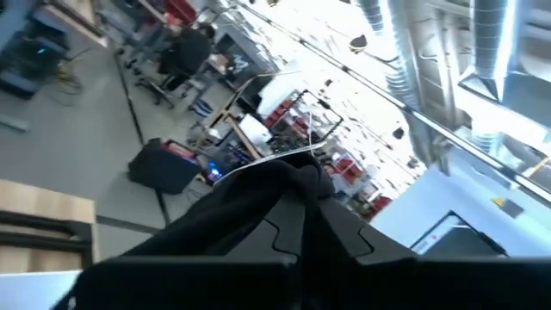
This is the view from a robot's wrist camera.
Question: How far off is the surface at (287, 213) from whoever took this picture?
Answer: 7.9 cm.

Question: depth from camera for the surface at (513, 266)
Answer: 3.5 cm.

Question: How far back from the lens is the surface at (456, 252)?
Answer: 267.0 cm.

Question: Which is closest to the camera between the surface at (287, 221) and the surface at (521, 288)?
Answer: The surface at (521, 288).

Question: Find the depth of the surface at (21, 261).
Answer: 54.0 cm.

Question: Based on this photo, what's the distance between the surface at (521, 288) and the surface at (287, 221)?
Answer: 4.8 cm.

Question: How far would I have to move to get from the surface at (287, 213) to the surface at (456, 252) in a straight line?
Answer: 325.1 cm.

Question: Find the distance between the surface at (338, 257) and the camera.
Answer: 6.3 cm.

